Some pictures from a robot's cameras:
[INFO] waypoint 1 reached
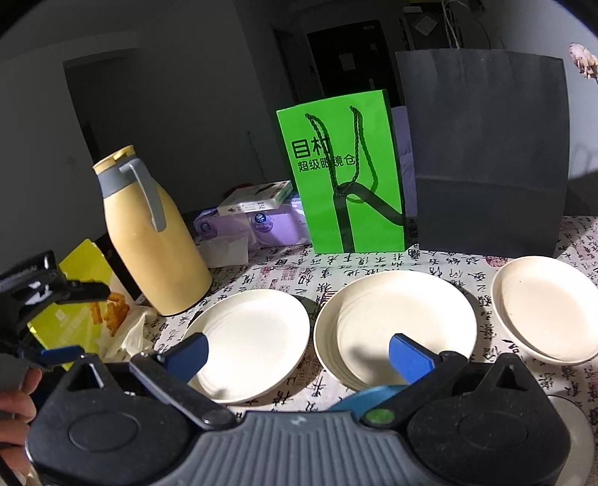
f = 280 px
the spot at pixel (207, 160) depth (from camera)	9 feet
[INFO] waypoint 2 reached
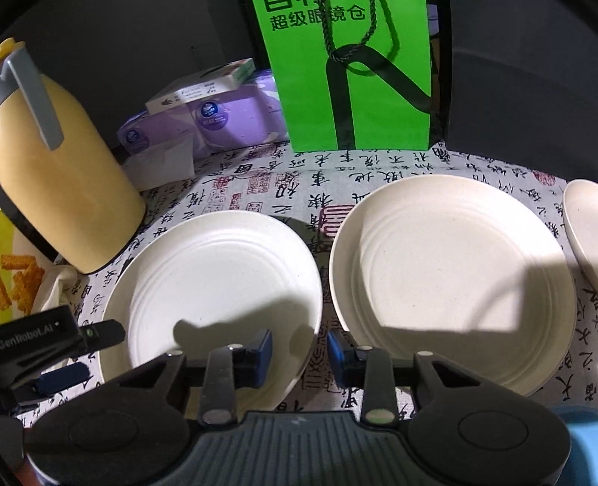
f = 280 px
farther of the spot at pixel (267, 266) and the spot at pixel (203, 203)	the spot at pixel (203, 203)
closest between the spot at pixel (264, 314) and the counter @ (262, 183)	the spot at pixel (264, 314)
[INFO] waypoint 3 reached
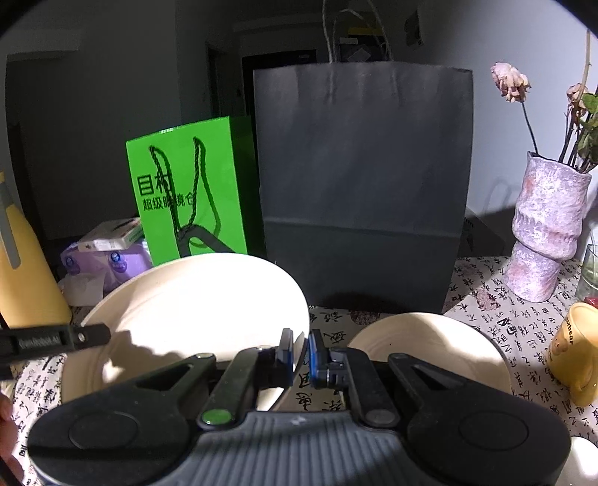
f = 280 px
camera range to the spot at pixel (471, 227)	4 feet
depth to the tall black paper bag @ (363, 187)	1 foot
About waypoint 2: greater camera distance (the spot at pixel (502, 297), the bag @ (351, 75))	the bag @ (351, 75)
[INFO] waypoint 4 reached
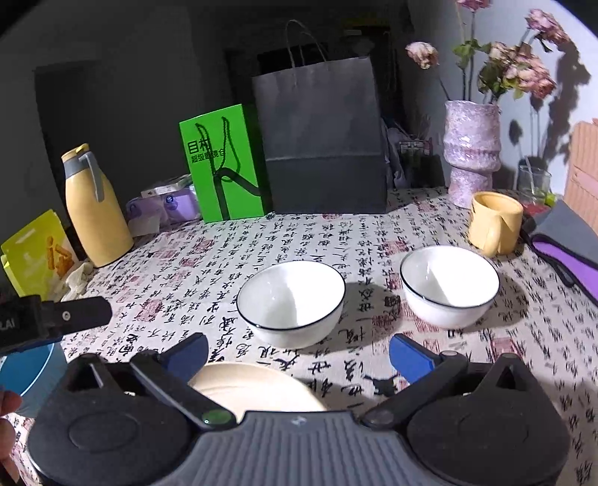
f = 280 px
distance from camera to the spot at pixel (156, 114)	8 feet
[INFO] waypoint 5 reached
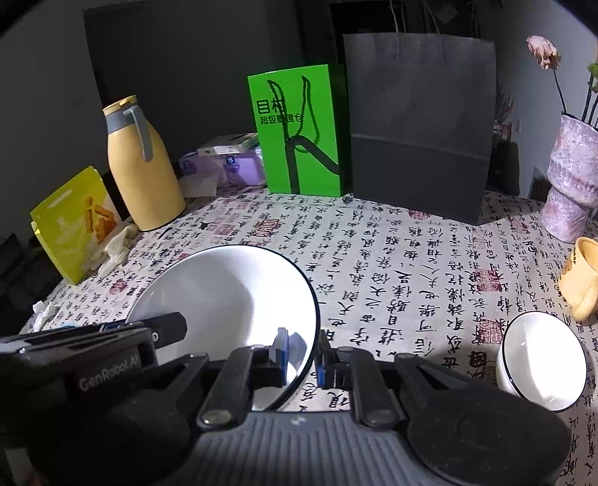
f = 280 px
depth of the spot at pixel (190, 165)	2 feet
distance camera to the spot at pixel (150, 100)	8 feet
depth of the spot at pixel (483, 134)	1 foot
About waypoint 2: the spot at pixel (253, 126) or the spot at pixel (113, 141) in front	the spot at pixel (253, 126)
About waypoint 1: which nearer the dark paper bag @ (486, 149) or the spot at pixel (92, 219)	the dark paper bag @ (486, 149)
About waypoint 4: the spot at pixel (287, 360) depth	1 foot
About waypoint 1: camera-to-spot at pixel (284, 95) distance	9 feet
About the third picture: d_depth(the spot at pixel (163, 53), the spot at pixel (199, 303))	5 feet
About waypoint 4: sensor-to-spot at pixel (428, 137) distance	6 feet
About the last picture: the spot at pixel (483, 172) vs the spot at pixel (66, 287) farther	the spot at pixel (66, 287)
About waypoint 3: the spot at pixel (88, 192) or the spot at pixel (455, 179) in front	the spot at pixel (455, 179)
